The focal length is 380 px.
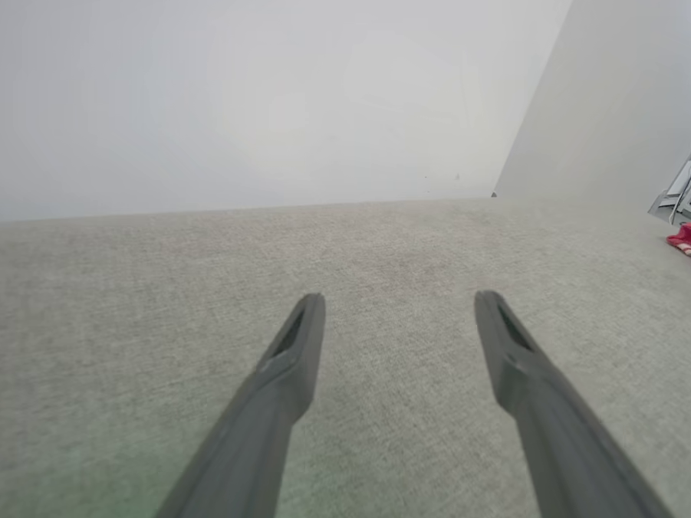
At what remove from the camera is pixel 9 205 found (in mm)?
330

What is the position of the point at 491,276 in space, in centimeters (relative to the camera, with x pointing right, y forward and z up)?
(8.9, 22.0, -1.0)

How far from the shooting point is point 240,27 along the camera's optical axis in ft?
1.087

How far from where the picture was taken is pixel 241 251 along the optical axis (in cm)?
20.8

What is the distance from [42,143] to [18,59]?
0.204 feet

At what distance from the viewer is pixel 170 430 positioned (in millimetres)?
121

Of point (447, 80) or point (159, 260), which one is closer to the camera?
point (159, 260)

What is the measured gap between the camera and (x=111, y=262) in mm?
188

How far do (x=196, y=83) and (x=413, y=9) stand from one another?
0.238 meters

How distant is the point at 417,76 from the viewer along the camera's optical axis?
43.9 cm

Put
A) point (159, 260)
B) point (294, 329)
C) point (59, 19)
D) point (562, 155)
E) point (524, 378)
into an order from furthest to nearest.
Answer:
point (562, 155), point (59, 19), point (159, 260), point (294, 329), point (524, 378)

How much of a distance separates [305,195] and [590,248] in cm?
31.1

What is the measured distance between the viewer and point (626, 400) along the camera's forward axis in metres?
0.149

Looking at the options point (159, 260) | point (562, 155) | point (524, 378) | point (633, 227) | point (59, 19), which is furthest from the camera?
point (562, 155)

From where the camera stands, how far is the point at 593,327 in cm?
19.1

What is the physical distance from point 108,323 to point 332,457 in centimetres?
10.0

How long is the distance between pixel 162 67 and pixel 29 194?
14.9 cm

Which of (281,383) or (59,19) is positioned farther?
(59,19)

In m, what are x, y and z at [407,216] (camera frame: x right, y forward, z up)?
(0.047, 0.282, 0.033)

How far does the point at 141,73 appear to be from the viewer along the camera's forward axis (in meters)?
0.320

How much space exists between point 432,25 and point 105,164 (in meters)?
0.362

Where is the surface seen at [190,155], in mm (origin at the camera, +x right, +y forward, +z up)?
(-145, 374, 99)

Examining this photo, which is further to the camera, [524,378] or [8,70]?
[8,70]
